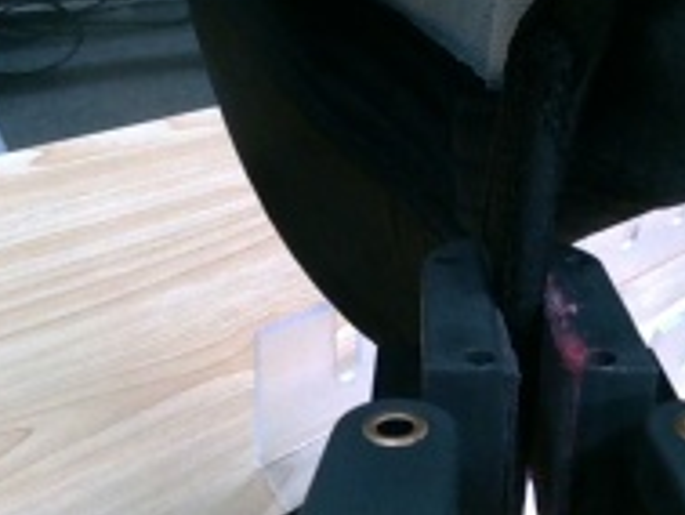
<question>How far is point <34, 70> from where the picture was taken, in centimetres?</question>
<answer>179.0 centimetres, roughly.</answer>
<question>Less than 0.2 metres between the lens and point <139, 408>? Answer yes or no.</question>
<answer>no</answer>
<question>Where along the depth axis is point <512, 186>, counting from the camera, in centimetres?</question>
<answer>About 8.7 centimetres.</answer>
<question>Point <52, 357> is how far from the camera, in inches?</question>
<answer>12.3 inches, roughly.</answer>
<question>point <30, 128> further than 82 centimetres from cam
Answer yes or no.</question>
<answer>yes</answer>
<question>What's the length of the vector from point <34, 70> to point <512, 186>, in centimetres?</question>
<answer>~188.0 centimetres</answer>
